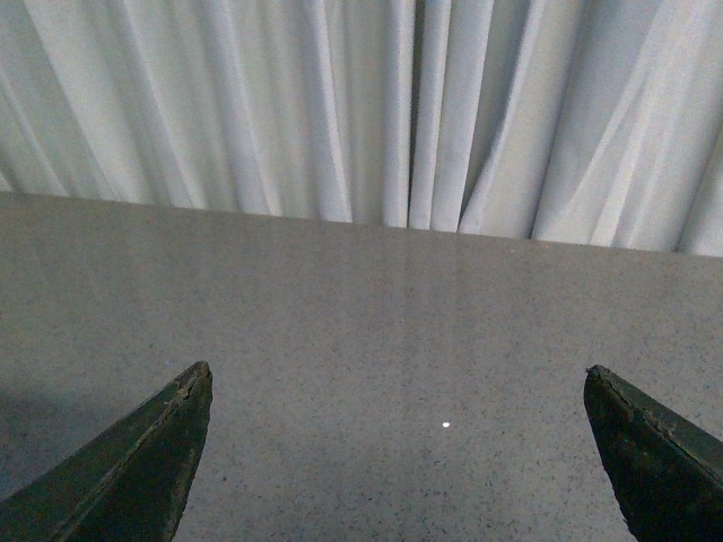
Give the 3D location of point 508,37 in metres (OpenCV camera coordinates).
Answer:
(0.167, -0.271, 0.506)

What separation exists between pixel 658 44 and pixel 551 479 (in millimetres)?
432

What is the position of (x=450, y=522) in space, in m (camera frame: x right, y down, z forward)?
(0.060, 0.168, 0.305)

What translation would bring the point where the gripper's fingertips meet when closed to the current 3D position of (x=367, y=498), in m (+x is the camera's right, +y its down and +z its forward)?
(-0.004, 0.137, 0.221)

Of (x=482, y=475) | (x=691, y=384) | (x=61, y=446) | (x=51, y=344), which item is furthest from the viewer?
(x=51, y=344)

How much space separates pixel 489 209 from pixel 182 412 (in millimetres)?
608

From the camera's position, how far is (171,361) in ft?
1.466

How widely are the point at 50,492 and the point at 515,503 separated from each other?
0.323 m

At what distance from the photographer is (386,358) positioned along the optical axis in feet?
1.458

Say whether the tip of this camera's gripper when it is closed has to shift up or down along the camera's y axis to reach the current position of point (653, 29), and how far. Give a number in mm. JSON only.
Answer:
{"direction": "up", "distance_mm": 266}

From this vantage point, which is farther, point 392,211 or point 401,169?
point 392,211

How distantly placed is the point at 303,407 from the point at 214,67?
49.9cm

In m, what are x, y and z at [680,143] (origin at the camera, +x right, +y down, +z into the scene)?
(0.377, -0.157, 0.527)

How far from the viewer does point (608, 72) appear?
0.480 meters

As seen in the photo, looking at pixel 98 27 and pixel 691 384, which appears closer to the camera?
pixel 691 384

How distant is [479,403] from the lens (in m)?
0.392

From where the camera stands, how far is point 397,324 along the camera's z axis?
489mm

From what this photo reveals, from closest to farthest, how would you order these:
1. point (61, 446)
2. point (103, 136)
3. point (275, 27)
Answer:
point (61, 446) → point (275, 27) → point (103, 136)

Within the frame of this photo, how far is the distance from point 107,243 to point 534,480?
0.642 metres

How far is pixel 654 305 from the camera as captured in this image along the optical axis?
0.505m

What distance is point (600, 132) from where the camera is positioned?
51.4cm

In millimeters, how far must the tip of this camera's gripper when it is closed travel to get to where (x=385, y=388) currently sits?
321

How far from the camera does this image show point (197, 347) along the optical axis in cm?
46.6

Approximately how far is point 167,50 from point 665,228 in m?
0.736

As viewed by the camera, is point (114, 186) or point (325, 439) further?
point (114, 186)

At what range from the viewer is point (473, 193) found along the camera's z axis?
0.622 metres

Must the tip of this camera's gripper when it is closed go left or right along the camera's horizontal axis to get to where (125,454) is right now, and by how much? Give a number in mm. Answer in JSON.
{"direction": "left", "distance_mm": 44}
